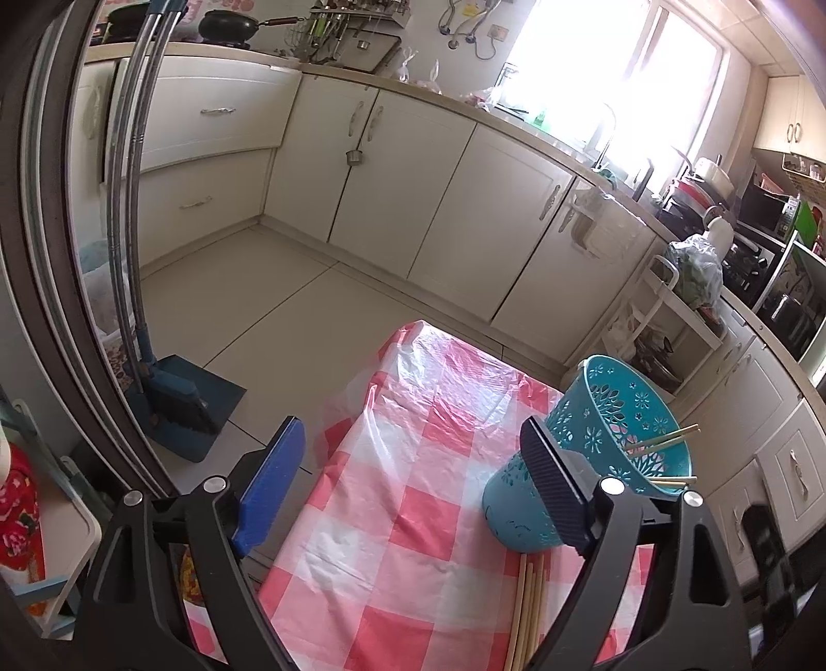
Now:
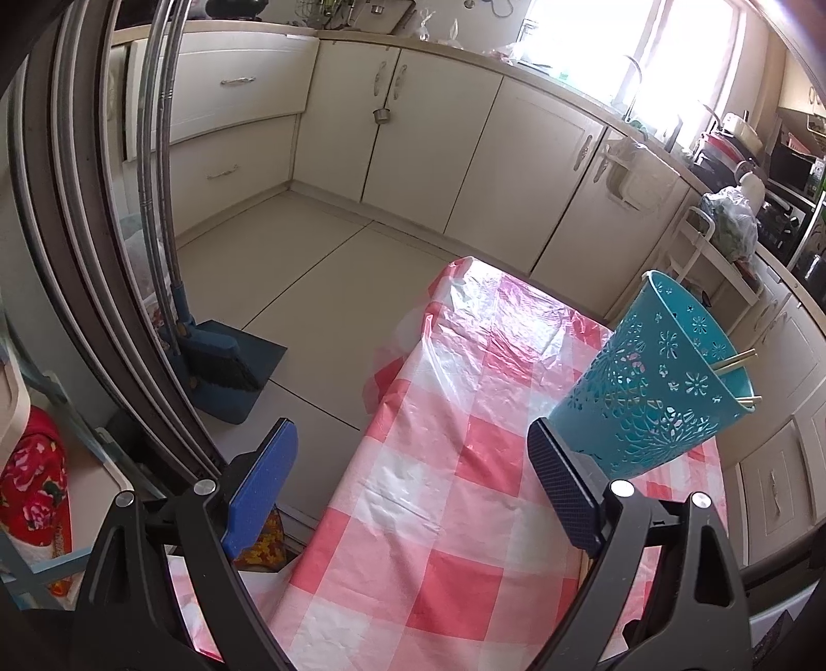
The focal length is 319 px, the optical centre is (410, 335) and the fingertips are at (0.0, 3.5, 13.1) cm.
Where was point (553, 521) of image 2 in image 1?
[486, 581]
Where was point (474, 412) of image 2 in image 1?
[410, 482]
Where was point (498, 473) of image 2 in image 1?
[431, 539]
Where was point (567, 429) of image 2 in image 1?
[499, 500]
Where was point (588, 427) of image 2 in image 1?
[518, 502]
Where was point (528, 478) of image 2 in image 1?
[461, 543]
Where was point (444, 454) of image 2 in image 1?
[380, 523]
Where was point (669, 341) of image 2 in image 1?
[594, 437]
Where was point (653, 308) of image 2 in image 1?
[582, 403]
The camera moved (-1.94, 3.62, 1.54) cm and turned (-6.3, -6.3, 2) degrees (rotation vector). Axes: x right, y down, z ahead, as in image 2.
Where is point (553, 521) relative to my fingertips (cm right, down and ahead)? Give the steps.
Same point in image 1: (486, 581)
Lens distortion: too large to triangulate
Estimated depth ≈ 19.8 cm
Right of the camera ≈ 11.1 cm
Down from the camera ≈ 14.5 cm
From the fingertips = (right, down, depth) - fingertips = (11.1, 14.5, 19.8) - (0.0, 3.5, 13.1) = (11.1, 11.0, 6.7) cm
Would closing now pinch that exact spot? no
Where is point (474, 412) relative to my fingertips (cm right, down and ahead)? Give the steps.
Same point in image 1: (410, 482)
Lens distortion: too large to triangulate
Estimated depth ≈ 25.0 cm
Right of the camera ≈ 5.2 cm
Down from the camera ≈ 6.2 cm
From the fingertips = (right, down, depth) - fingertips = (5.2, 6.2, 25.0) - (0.0, 3.5, 13.1) = (5.2, 2.7, 11.9) cm
Would closing now pinch that exact spot? no
